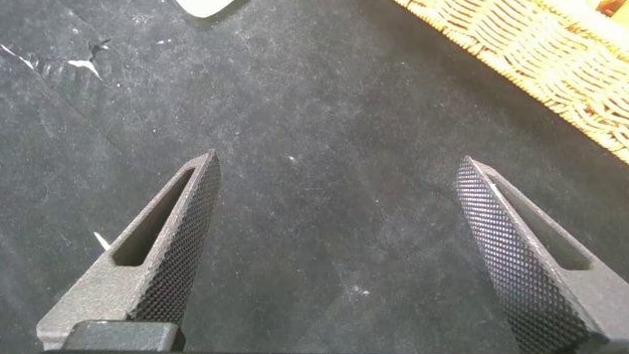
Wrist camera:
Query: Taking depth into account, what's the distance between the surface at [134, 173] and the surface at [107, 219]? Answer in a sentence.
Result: In the real scene, the surface at [134, 173] and the surface at [107, 219] are separated by 0.035 m, point to point.
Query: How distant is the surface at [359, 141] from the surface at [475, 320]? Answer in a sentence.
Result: The real-world distance between the surface at [475, 320] and the surface at [359, 141] is approximately 0.135 m.
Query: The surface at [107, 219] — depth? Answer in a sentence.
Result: The distance between the lens and the surface at [107, 219] is 0.216 m.
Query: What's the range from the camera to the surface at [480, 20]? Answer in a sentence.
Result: The surface at [480, 20] appears at a camera distance of 0.213 m.
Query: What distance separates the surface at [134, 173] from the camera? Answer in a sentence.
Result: Along the camera's viewing axis, the surface at [134, 173] is 0.222 m out.
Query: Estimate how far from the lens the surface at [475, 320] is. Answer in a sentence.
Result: Judging by eye, the surface at [475, 320] is 0.199 m from the camera.
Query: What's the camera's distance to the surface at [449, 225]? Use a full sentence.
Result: The camera's distance to the surface at [449, 225] comes out to 0.211 m.
